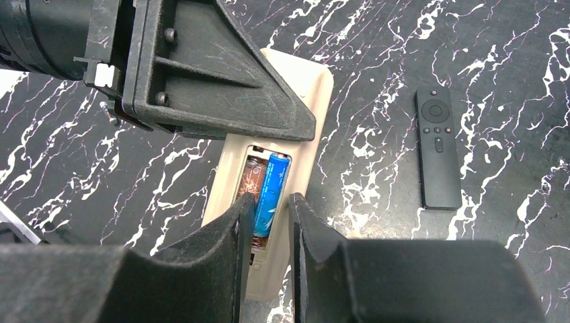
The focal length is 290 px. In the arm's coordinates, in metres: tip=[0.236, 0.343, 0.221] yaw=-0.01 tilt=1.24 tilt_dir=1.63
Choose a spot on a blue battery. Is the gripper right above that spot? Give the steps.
Blue battery: pixel (270, 188)
Where the gripper would land: (270, 198)
Offset right in the image ≈ 0.002 m
Offset up in the image ≈ 0.004 m
Image right, in the arm's axes = (cos(yaw), sin(yaw)) = (cos(-0.01), sin(-0.01)) = (1.000, -0.010)
Image up, in the arm's axes = (-sin(yaw), cos(yaw)) = (0.010, 1.000)
Move = offset right × image right + offset up × image up = 0.002 × (1.000, -0.010) + 0.004 × (0.010, 1.000) = (0.002, 0.004) m
New position = tip + move = (0.236, 0.343) + (0.002, 0.004) = (0.238, 0.347) m
Length of the move = √(0.002² + 0.004²) = 0.004 m
Lined up (within 0.02 m)? 0.004 < 0.02, so yes
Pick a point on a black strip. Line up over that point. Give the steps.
Black strip: pixel (438, 148)
Where the gripper would land: (270, 198)
Offset right in the image ≈ 0.150 m
Offset up in the image ≈ 0.096 m
Image right, in the arm's axes = (cos(yaw), sin(yaw)) = (cos(-0.01), sin(-0.01)) = (1.000, -0.010)
Image up, in the arm's axes = (-sin(yaw), cos(yaw)) = (0.010, 1.000)
Move = offset right × image right + offset up × image up = 0.150 × (1.000, -0.010) + 0.096 × (0.010, 1.000) = (0.151, 0.095) m
New position = tip + move = (0.236, 0.343) + (0.151, 0.095) = (0.387, 0.438) m
Length of the move = √(0.151² + 0.095²) = 0.178 m
Lined up before moving (within 0.02 m)? 0.178 ≥ 0.02, so no
